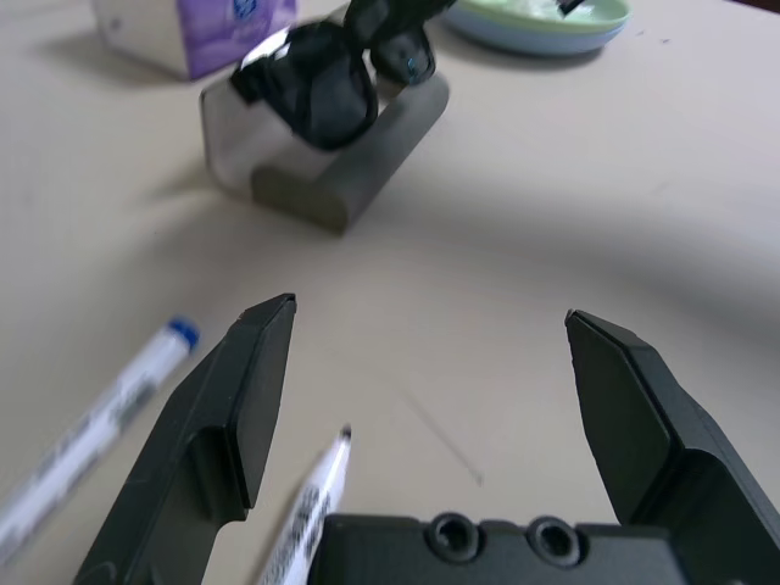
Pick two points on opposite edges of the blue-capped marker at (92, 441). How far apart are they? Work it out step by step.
True size ≈ 1.3 cm
Edges: (75, 427), (105, 452)
Apparent size = √((105 − 75)² + (452 − 427)²) = 39 px
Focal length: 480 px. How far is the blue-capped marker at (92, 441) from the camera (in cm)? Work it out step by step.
Distance = focal length × true size ÷ apparent size = 480 × 1.3 ÷ 39 = 16.0 cm
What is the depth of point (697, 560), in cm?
7.7
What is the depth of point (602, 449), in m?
0.104
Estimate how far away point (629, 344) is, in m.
0.101
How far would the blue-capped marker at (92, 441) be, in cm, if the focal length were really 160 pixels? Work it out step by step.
Distance = focal length × true size ÷ apparent size = 160 × 1.3 ÷ 39 = 5.3 cm
